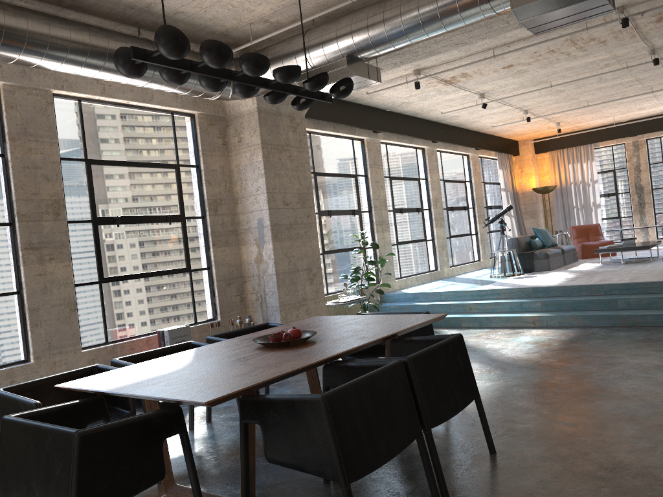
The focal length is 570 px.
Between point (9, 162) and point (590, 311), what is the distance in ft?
22.5

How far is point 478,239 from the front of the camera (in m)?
13.6

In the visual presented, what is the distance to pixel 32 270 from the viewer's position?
207 inches

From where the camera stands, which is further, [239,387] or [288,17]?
[288,17]

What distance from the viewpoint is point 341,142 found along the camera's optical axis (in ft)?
31.1

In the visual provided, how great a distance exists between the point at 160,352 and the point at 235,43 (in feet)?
12.5

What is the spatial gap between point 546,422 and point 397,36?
355cm

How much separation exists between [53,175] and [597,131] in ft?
44.1

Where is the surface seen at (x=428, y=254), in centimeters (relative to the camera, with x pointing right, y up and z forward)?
(196, -11, 1157)

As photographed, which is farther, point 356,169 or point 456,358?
point 356,169

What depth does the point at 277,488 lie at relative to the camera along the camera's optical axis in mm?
3336

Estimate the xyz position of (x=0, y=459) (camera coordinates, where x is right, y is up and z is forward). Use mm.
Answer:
(-1541, -986, 2677)

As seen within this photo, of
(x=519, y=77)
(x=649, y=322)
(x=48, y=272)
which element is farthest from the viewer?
(x=519, y=77)

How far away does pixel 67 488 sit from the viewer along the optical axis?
2.31 metres

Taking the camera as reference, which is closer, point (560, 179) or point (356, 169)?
point (356, 169)

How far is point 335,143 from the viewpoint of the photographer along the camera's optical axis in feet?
30.6

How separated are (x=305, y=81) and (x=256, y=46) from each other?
2.91m

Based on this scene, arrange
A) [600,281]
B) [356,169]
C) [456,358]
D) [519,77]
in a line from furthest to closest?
[356,169]
[519,77]
[600,281]
[456,358]

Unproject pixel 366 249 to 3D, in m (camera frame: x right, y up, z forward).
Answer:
(0.60, -0.02, 9.79)

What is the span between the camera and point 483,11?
486 centimetres

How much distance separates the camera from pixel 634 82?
10.2m

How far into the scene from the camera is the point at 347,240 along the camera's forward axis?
30.7 feet

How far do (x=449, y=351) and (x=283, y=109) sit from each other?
15.8 feet
